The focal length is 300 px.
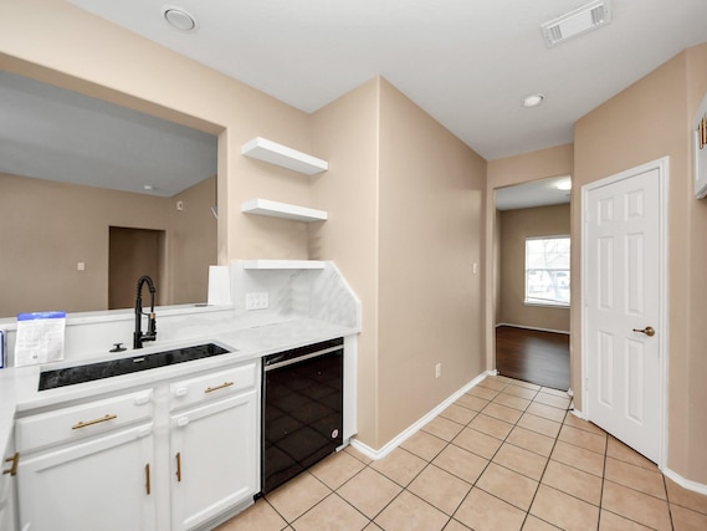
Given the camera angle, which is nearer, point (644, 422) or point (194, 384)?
point (194, 384)

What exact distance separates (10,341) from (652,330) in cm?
373

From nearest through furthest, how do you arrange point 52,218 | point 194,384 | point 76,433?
point 76,433 → point 194,384 → point 52,218

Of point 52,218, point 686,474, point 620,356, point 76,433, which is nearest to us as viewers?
point 76,433

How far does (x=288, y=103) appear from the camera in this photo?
98.7 inches

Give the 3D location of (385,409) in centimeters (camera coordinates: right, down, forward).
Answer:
(25, 106, 217)

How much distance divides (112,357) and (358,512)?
1.57 meters

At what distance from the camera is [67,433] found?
1.17m

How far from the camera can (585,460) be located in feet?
6.57

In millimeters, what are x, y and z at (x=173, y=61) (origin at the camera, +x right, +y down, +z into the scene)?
(-1132, -1293, 1941)

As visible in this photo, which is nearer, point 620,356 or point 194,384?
point 194,384

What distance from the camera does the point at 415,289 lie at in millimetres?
2477

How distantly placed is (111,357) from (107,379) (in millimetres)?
422

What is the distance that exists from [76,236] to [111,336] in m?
4.48

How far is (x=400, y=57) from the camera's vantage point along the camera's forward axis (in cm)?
194

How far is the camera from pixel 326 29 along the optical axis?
1.72 m

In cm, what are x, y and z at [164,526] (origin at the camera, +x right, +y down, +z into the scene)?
(-85, 118, 138)

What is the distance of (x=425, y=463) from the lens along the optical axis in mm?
2041

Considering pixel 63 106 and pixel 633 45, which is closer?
pixel 633 45

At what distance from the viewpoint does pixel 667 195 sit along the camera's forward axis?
72.3 inches

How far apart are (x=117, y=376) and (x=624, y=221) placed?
10.9 feet

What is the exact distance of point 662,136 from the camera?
1.87 m

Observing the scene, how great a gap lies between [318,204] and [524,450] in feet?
8.25
